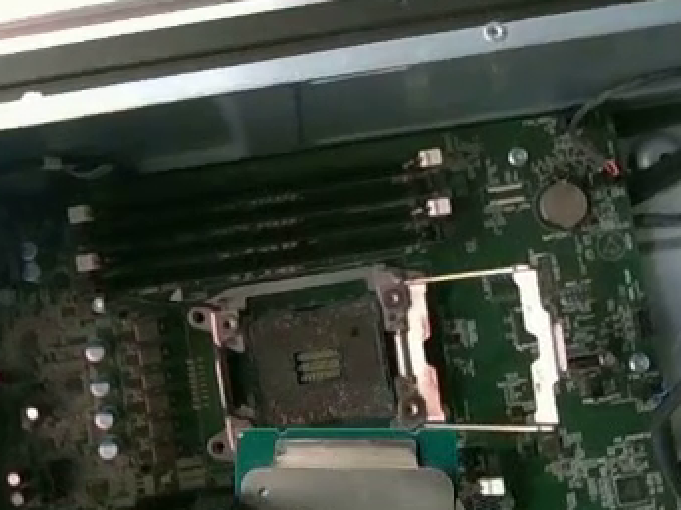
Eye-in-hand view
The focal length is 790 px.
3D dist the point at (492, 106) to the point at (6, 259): 21.5 cm
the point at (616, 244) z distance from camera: 34.3 cm
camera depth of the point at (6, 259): 33.5 cm
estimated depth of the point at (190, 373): 33.5 cm
